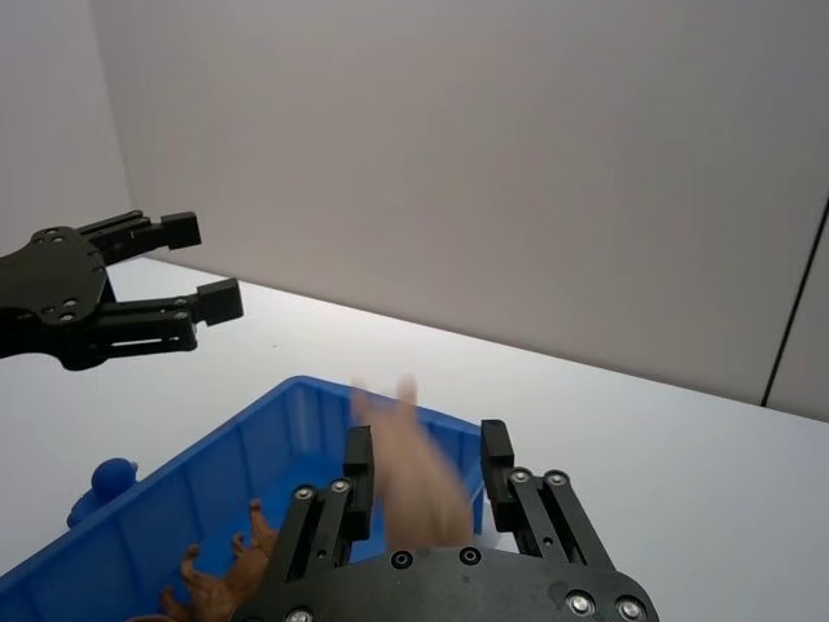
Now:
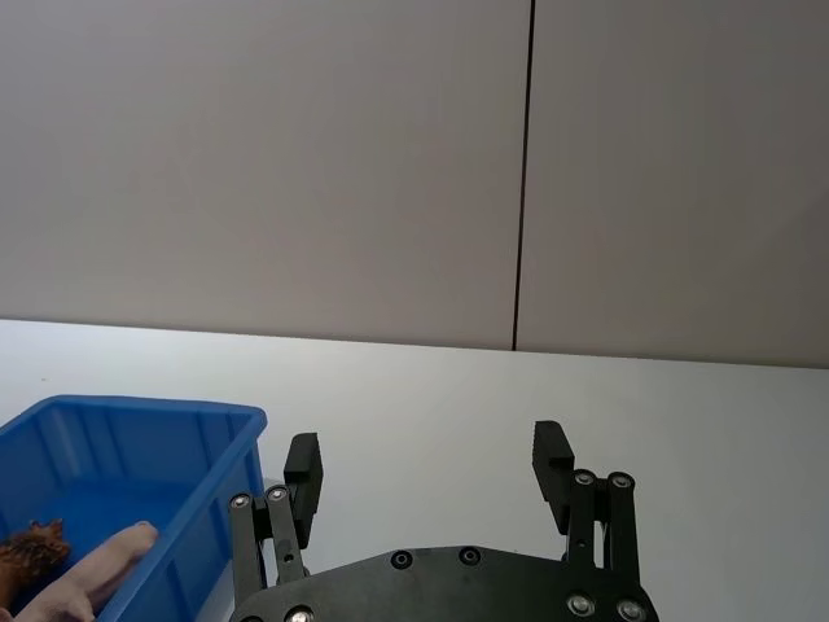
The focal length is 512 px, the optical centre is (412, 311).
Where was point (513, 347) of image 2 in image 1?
[763, 404]
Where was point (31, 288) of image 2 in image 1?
[269, 256]
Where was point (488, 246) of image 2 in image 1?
[759, 283]
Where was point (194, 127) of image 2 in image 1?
[442, 120]
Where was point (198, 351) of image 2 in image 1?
[408, 342]
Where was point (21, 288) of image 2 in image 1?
[261, 255]
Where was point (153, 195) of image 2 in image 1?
[390, 183]
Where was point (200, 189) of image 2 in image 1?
[435, 183]
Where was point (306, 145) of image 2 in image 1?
[557, 147]
